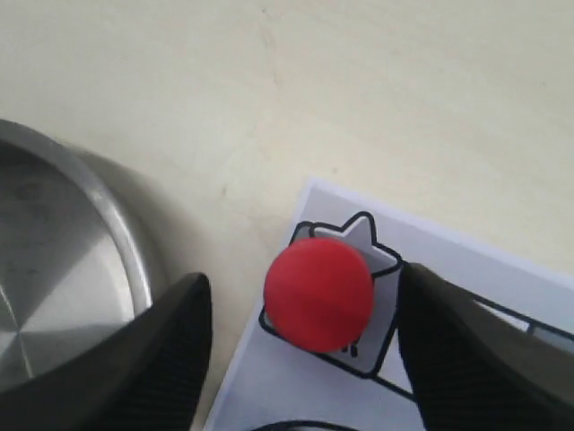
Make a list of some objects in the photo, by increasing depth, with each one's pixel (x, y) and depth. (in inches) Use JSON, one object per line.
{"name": "red ball", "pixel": [318, 294], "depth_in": 5.2}
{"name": "white paper sheet", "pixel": [364, 386], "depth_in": 7.2}
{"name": "silver metal bowl", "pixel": [75, 268], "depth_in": 8.3}

